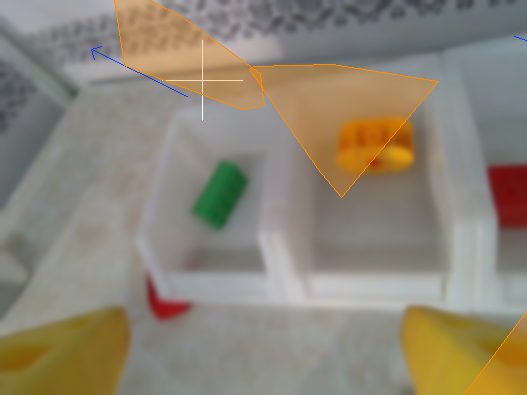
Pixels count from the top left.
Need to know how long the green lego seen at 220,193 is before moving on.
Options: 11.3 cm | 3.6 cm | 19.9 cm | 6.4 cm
6.4 cm
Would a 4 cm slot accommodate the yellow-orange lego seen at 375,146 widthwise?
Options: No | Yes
No
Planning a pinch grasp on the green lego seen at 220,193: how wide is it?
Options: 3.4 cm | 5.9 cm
3.4 cm
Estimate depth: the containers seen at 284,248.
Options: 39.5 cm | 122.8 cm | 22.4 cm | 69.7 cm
22.4 cm
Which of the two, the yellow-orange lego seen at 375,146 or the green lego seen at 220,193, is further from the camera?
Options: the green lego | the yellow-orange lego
the green lego
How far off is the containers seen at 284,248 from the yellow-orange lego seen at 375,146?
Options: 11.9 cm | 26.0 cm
11.9 cm
